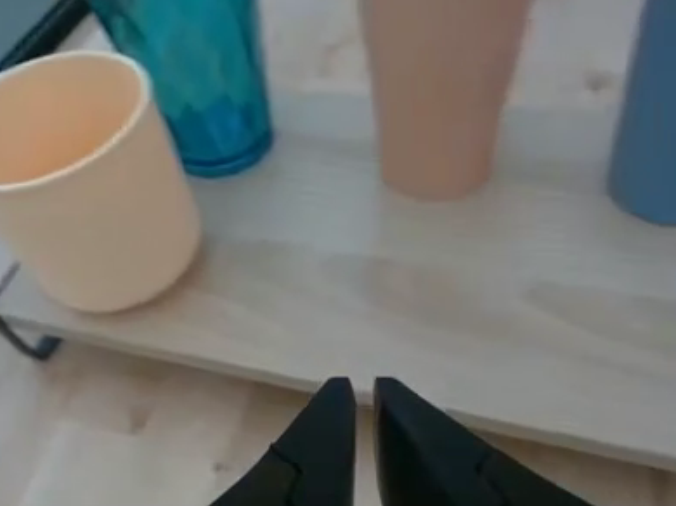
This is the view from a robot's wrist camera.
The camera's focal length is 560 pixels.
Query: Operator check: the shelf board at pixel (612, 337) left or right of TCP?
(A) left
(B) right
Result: B
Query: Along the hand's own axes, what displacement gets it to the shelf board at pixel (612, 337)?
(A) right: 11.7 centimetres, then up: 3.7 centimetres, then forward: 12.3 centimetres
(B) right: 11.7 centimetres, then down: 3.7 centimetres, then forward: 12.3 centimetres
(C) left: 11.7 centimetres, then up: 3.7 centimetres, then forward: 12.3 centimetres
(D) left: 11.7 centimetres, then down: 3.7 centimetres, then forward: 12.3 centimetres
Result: B
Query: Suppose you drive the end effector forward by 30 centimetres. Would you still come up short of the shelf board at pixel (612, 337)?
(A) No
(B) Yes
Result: A
